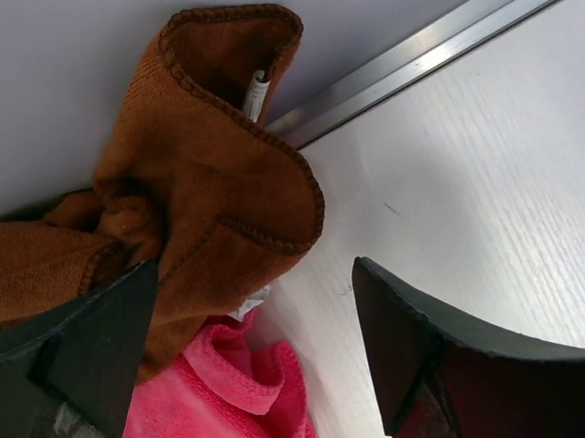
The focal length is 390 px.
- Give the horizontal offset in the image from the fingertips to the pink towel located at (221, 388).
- 20 millimeters to the left
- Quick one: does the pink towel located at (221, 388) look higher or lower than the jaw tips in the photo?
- lower
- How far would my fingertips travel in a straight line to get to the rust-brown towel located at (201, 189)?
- ~67 millimeters
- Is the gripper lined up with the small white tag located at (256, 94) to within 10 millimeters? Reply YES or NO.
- NO
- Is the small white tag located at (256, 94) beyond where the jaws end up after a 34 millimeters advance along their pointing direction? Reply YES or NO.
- YES
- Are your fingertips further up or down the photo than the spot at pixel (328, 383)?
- up
